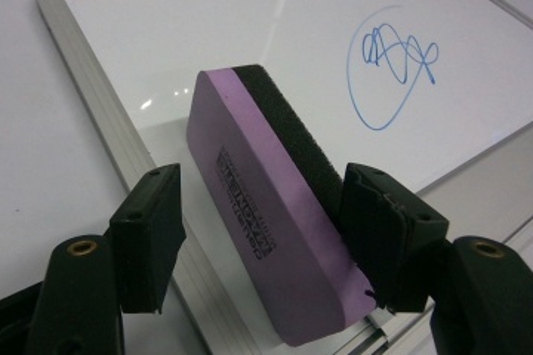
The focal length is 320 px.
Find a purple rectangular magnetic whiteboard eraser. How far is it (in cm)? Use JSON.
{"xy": [311, 284], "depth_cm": 9.2}
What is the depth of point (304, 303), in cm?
10.5
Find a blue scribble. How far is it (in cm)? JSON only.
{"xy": [394, 52], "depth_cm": 26.3}
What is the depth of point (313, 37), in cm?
25.2
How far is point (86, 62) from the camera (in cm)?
19.0
